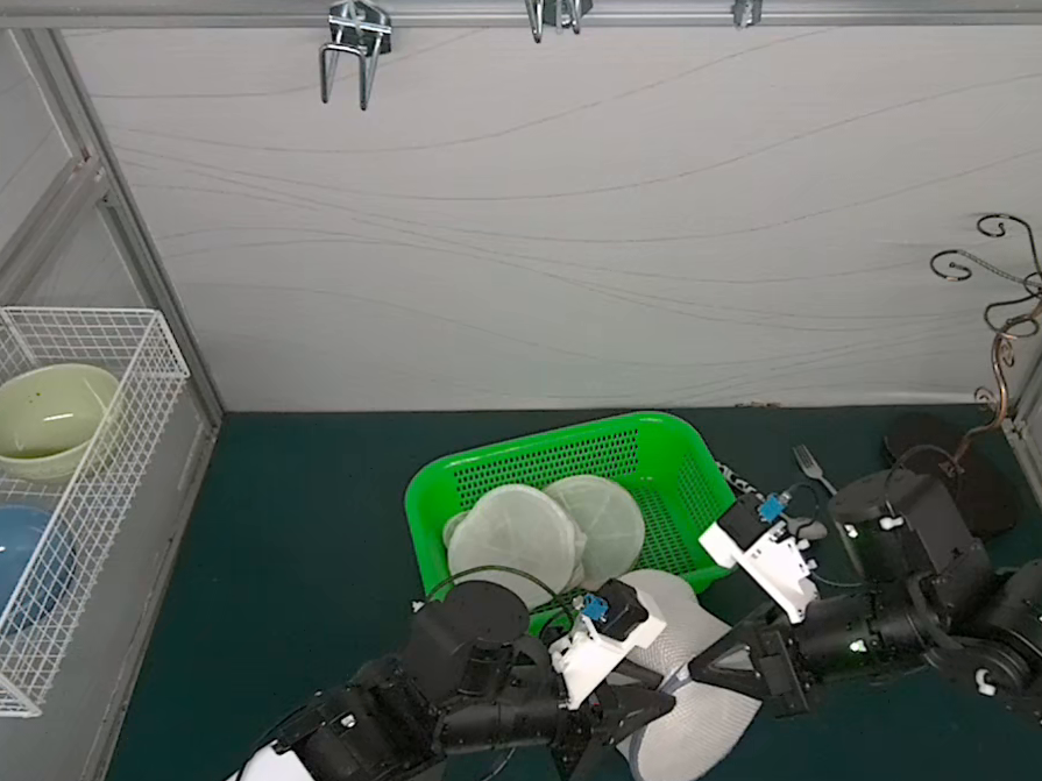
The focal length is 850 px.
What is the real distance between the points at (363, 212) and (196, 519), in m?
0.46
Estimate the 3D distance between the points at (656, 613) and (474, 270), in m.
0.64
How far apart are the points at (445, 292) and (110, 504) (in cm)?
52.7
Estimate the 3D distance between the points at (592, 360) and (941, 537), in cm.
74.5
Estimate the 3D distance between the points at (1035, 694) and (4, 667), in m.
0.64
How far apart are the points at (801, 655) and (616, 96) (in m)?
0.65
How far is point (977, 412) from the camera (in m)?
1.06
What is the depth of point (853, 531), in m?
0.53
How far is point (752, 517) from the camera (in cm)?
60.3
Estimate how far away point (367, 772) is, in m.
0.51
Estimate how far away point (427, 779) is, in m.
0.53
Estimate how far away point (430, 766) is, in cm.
53.3
